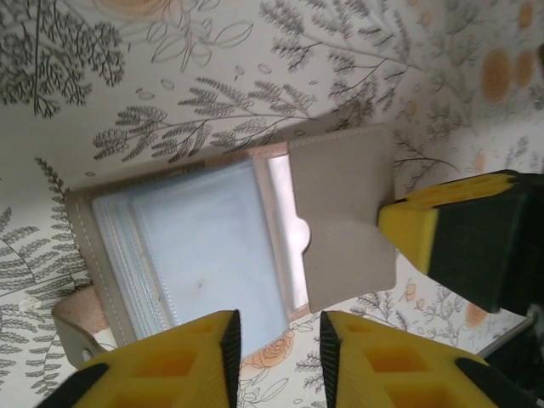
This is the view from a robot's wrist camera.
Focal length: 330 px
Operator: what is distance of the surface at x=159, y=131 to the camera
Robot: 14.3 cm
Operator: depth of the surface at x=127, y=164 relative to the surface at x=134, y=359, how much more
Robot: 7.5 cm
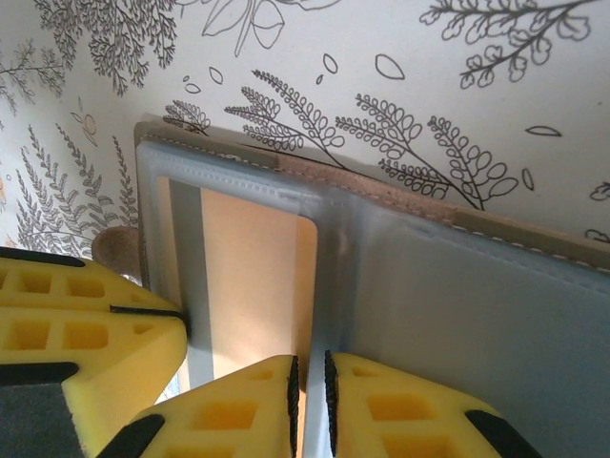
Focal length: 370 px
Operator: what is distance of the surface at x=431, y=181 to the camera
Robot: 7.2 cm
Operator: depth of the surface at x=108, y=60 relative to the surface at x=477, y=298, how much more
Robot: 5.6 cm
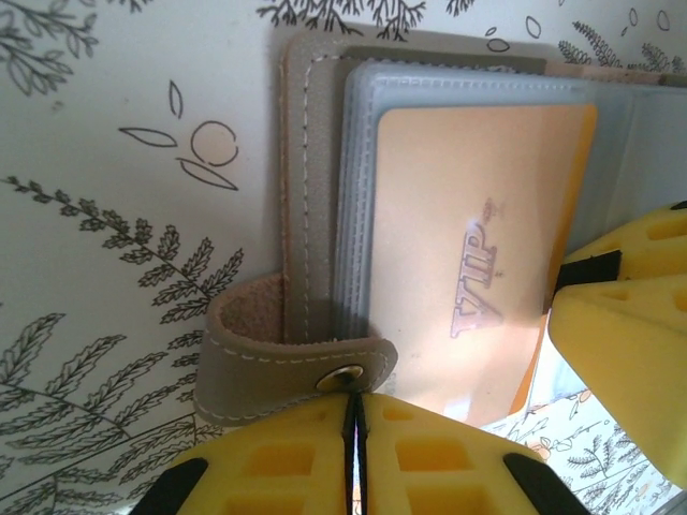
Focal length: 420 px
Operator: what is distance of the surface at x=184, y=75 to the camera
Robot: 6.2 cm
